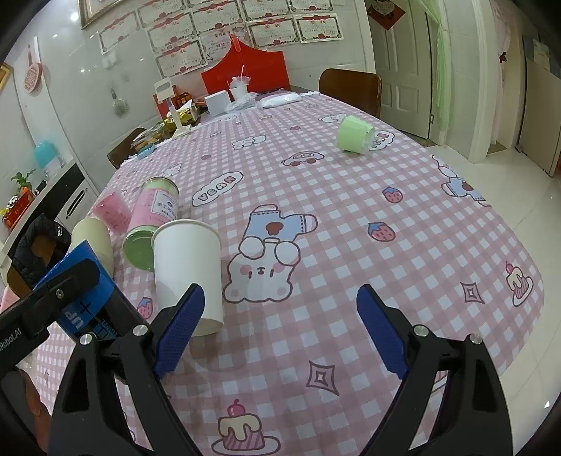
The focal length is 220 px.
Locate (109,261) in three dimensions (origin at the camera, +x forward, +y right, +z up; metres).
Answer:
(0.228, -0.235, -0.046)

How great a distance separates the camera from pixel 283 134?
0.445 m

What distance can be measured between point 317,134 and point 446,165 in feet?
0.849

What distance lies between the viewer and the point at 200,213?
30.3 cm

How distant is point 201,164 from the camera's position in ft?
1.403

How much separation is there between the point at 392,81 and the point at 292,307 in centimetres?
240.3

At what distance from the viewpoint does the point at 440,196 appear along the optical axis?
22.4cm

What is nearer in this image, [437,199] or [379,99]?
[437,199]

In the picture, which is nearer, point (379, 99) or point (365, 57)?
point (379, 99)

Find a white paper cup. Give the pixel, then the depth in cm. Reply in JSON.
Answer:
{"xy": [189, 266], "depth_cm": 15.9}

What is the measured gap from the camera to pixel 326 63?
3.372 feet

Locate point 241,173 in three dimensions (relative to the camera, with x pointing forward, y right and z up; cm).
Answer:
(35.6, -6.4, 9.3)

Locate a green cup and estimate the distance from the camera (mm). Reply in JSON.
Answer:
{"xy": [354, 135], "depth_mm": 292}

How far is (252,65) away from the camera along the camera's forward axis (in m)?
0.809

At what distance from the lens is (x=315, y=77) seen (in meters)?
1.082

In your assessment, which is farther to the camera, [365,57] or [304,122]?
[365,57]

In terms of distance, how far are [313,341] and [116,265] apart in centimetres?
30.5

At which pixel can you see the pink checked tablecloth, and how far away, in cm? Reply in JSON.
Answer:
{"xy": [350, 217], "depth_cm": 23.5}

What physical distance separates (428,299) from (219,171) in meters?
0.377

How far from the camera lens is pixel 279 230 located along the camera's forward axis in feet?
0.799
